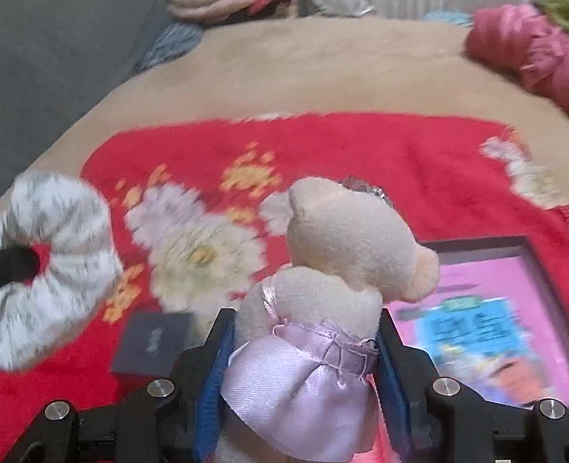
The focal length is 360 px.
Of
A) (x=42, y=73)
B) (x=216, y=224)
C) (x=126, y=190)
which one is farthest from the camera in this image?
(x=42, y=73)

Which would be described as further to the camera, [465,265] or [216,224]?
[216,224]

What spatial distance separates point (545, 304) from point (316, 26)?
147.7 cm

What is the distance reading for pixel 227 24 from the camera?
1652 millimetres

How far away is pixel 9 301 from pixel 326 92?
821 millimetres

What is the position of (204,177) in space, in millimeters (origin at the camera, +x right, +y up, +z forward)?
(-137, 90, 600)

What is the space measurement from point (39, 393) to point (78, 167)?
0.52 m

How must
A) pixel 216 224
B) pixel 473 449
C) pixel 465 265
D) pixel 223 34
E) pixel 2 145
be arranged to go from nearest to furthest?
pixel 473 449 < pixel 465 265 < pixel 216 224 < pixel 2 145 < pixel 223 34

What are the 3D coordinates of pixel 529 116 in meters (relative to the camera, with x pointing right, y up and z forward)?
(0.586, 0.277, 0.694)

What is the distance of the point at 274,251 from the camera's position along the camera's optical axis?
0.46m

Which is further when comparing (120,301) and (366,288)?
(120,301)

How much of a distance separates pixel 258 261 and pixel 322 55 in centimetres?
88.7

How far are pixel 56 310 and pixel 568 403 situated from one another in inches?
16.58

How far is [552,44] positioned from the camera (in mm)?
678

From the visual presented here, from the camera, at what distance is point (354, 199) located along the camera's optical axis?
11.5 centimetres

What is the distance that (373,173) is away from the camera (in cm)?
55.8

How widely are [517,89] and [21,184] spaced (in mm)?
1101

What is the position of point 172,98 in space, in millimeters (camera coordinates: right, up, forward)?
(-313, 365, 923)

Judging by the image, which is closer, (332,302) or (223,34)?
(332,302)

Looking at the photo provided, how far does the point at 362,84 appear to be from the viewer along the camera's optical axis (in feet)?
2.81

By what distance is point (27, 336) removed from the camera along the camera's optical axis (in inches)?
5.13

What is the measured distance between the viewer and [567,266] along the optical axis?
361 mm

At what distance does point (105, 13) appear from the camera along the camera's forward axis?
1.06 metres
